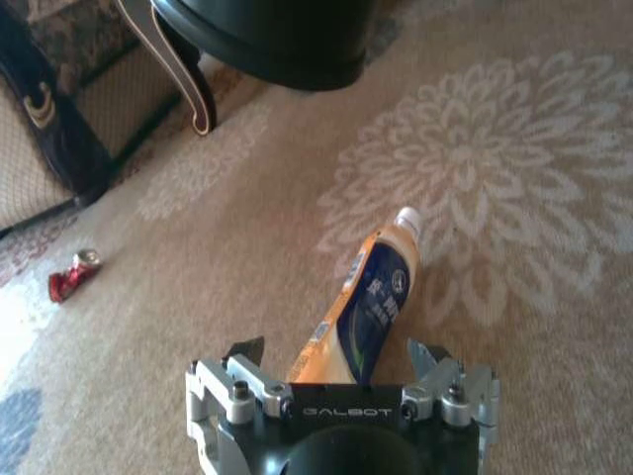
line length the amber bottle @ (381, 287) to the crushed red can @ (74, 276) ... 77 cm.
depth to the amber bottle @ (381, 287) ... 30 cm.
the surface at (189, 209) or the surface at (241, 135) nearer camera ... The surface at (189, 209).
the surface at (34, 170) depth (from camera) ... 107 cm.
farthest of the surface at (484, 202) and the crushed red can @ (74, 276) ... The crushed red can @ (74, 276).
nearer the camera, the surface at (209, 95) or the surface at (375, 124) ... The surface at (375, 124).
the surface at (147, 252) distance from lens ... 71 cm.
